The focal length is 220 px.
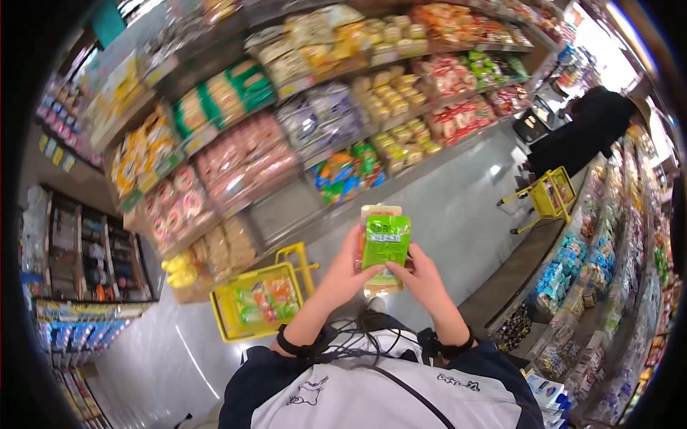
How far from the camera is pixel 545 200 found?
1064 mm

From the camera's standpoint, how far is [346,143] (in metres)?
0.697

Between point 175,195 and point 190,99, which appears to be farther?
point 175,195

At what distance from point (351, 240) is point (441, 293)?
162 millimetres

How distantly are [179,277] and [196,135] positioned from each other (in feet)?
1.910

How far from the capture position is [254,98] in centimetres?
46.7

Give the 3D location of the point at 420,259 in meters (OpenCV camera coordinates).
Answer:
(0.103, 0.053, 0.320)

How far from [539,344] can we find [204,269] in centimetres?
148.9

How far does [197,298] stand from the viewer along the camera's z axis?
89.5cm

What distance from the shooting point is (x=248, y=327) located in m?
0.975

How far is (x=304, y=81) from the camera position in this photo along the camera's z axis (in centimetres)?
48.9

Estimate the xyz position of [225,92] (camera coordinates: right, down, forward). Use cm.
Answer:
(-36.6, -38.0, 46.7)

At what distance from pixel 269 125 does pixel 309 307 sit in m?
0.540

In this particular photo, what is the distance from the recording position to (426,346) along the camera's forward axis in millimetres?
369

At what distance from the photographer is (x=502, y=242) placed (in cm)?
143.9

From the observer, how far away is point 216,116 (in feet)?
1.495

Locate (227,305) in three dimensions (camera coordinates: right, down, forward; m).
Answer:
(-0.602, 0.391, 0.884)

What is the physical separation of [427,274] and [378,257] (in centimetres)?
8.0

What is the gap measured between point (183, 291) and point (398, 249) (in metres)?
1.118
